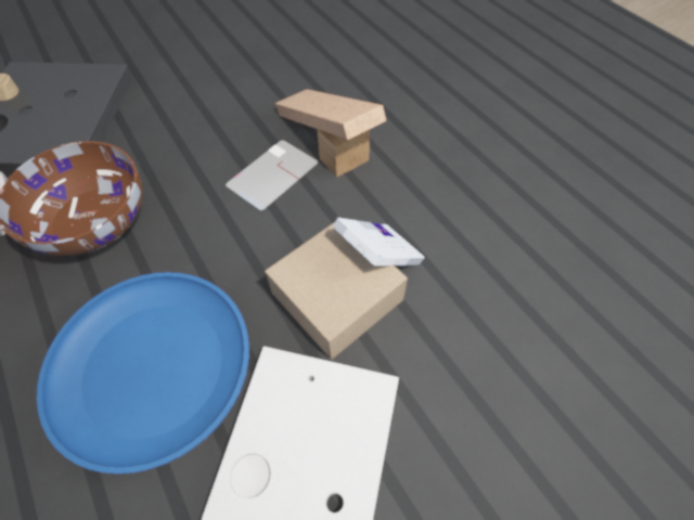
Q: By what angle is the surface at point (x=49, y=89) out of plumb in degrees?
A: 90
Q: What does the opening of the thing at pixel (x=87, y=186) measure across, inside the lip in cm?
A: 11.6
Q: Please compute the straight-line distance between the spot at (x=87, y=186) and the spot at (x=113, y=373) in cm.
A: 20.5
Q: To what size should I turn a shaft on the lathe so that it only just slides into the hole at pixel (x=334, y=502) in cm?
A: 1.3
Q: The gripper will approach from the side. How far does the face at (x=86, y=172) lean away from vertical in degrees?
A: 37
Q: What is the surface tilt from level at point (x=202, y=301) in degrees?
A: 21
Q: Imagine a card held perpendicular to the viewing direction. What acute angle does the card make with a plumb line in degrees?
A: 58
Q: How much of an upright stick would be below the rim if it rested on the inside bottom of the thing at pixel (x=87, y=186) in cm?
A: 4.3
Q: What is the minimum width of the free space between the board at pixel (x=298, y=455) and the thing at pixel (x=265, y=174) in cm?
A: 15.1
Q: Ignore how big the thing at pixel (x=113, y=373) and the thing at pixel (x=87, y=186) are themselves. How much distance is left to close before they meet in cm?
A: 3.9
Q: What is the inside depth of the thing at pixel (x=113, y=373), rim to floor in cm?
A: 1.5
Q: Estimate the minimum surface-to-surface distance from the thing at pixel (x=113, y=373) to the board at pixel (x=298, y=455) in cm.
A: 0.5
